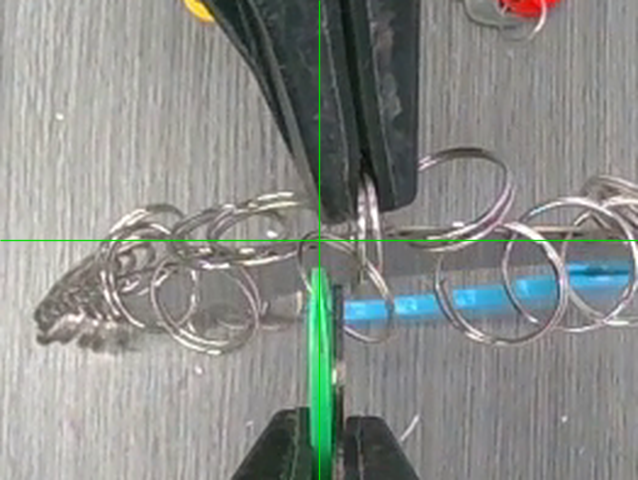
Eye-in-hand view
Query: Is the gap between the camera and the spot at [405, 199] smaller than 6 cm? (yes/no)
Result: No.
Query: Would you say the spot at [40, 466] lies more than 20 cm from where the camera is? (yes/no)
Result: Yes.
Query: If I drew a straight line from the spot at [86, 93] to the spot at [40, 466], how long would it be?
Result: 12.0 cm.
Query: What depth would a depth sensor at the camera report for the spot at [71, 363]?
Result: 30.4 cm.
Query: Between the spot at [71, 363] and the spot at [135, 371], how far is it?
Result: 2.0 cm.
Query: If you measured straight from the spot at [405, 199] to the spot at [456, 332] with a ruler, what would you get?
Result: 16.9 cm.
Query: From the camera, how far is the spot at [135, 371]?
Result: 30.5 cm.
